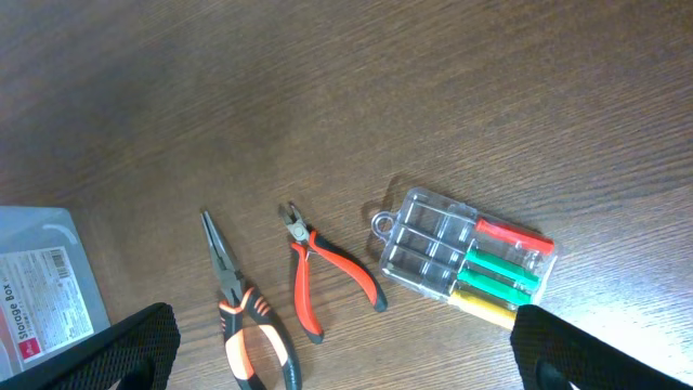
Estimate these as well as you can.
If this photo were rotated 90 degrees clockwise, would the pliers near (244, 299) be above or below the white label near (44, 309)?
a: below
b: above
a

If a crop box centered on the white label near (44, 309) were slid until it was centered on the pliers near (244, 299), would it slide left or right?
a: right
b: left
a

